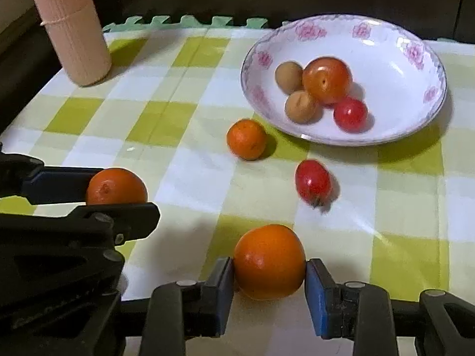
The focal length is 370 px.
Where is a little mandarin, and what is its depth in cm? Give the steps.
Position in the image: (247, 139)
Opposite edges: (232, 126), (263, 152)
Size in the image = √((263 − 232)² + (152 − 126)²) = 40 px
Physical size ≈ 3.2 cm
Distance from the camera = focal length × physical size / size in the image = 370 × 3.2 / 40 = 29.6 cm
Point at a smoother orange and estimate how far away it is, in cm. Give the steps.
Position in the image: (270, 262)
Opposite edges: (265, 224), (273, 299)
Size in the image = √((273 − 265)² + (299 − 224)²) = 75 px
Physical size ≈ 2.9 cm
Distance from the camera = focal length × physical size / size in the image = 370 × 2.9 / 75 = 14.3 cm
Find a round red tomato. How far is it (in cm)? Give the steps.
Position in the image: (351, 115)
Opposite edges: (333, 111), (366, 118)
Size in the image = √((366 − 333)² + (118 − 111)²) = 34 px
Physical size ≈ 2.7 cm
Distance from the camera = focal length × physical size / size in the image = 370 × 2.7 / 34 = 29.4 cm
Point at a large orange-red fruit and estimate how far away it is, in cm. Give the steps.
Position in the image: (327, 80)
Opposite edges: (312, 62), (343, 97)
Size in the image = √((343 − 312)² + (97 − 62)²) = 47 px
Physical size ≈ 3.9 cm
Distance from the camera = focal length × physical size / size in the image = 370 × 3.9 / 47 = 30.7 cm
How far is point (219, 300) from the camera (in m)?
0.106
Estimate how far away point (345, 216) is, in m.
0.261
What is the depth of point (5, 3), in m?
0.330
